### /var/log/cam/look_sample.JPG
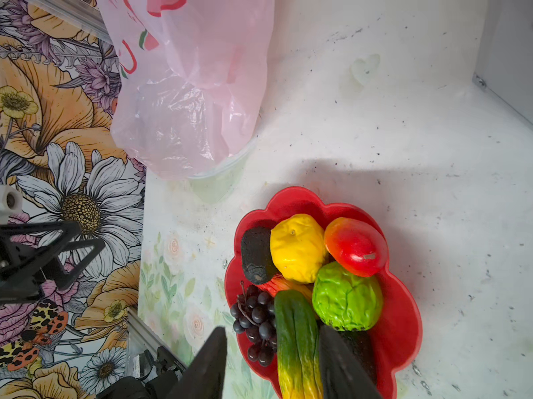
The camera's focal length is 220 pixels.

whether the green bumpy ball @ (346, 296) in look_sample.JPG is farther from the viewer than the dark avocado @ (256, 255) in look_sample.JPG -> no
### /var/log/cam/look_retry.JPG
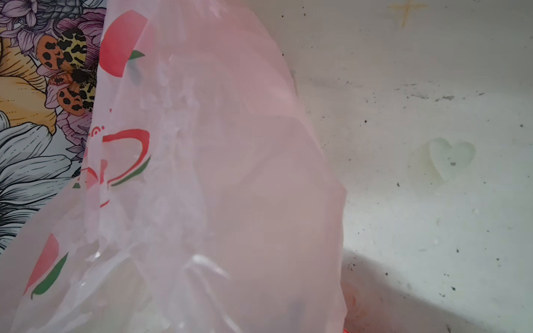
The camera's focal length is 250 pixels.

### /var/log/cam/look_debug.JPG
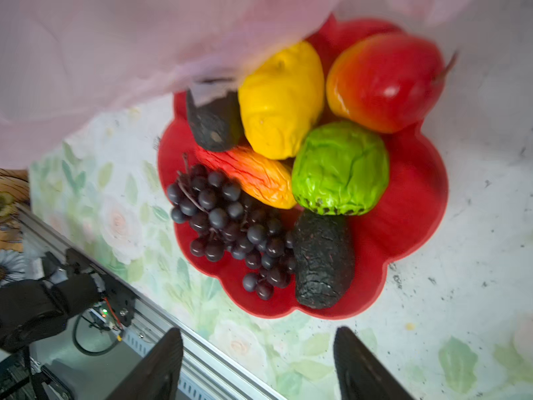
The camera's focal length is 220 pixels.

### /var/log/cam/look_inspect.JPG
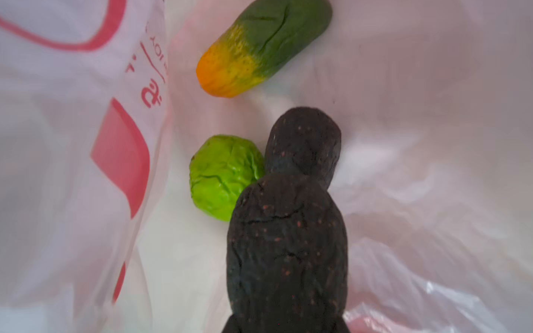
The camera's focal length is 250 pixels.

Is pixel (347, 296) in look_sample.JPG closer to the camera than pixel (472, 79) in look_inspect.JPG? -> no
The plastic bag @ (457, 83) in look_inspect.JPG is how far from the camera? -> approx. 15.1 centimeters
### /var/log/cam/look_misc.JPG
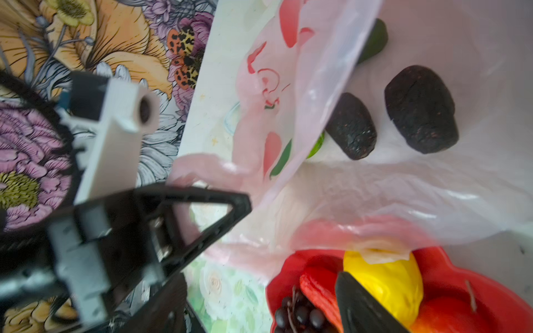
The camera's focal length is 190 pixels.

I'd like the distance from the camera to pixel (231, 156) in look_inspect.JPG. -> approx. 19.9 centimeters
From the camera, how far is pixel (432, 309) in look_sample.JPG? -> approx. 22.0 centimeters
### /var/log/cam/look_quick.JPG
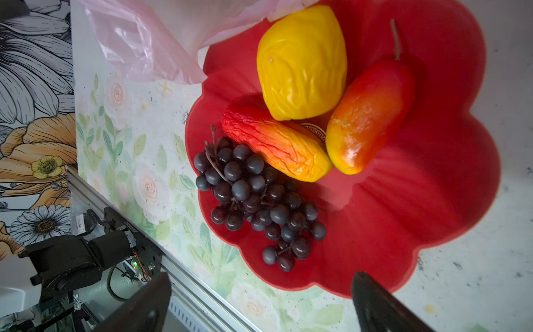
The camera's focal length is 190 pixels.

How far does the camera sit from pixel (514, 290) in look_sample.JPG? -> approx. 18.5 centimeters
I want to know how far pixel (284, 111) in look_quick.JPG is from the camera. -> approx. 14.4 centimeters
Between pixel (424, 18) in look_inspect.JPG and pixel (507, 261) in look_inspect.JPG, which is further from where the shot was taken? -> pixel (424, 18) in look_inspect.JPG
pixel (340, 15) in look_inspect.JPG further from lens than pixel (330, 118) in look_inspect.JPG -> yes
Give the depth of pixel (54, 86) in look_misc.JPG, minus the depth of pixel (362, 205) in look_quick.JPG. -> 20.1 centimeters
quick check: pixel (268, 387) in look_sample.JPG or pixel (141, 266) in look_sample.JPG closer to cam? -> pixel (268, 387) in look_sample.JPG
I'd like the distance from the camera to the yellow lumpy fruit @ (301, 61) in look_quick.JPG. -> approx. 12.2 centimeters
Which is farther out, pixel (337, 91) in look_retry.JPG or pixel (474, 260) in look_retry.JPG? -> pixel (337, 91) in look_retry.JPG
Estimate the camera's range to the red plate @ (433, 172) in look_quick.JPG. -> approx. 13.4 centimeters
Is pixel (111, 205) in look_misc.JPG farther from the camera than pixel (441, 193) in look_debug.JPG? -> no
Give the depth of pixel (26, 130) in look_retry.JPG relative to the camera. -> approx. 50.8 centimeters
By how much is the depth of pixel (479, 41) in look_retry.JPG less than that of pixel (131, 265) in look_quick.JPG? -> 24.7 centimeters
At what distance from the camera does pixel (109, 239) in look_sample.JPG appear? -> approx. 64.8 centimeters
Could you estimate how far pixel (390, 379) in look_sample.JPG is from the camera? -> approx. 20.0 centimeters
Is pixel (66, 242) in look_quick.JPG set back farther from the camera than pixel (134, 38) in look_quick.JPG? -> yes
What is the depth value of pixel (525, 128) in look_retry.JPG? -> approx. 17.0 centimeters
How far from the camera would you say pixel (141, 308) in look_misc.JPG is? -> approx. 6.8 centimeters
